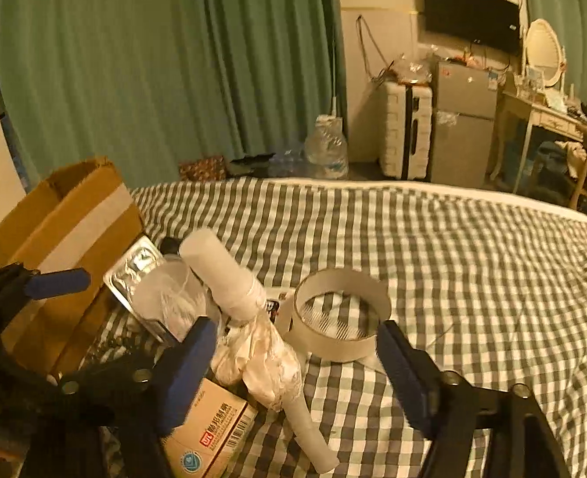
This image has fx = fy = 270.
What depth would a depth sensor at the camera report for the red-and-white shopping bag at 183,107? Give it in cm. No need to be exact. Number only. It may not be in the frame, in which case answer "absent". absent
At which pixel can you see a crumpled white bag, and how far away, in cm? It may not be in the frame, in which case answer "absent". 262,360, 15 cm
